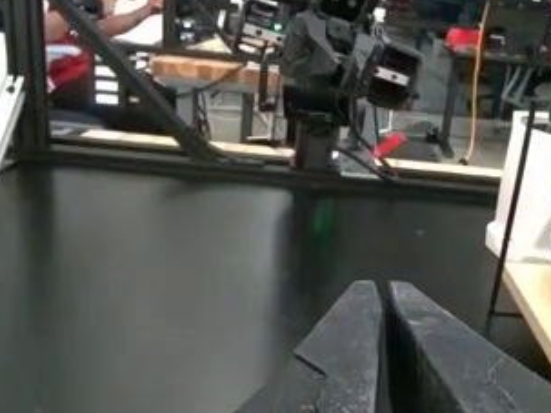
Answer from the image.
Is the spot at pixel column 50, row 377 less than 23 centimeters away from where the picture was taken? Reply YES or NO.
NO.
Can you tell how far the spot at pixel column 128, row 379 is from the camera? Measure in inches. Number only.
14.8
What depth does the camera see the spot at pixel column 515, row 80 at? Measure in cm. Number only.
412.8
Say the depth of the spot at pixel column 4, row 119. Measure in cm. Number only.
71.7
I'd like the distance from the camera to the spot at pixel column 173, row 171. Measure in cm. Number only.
78.0
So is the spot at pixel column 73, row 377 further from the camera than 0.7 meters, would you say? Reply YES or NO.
NO.
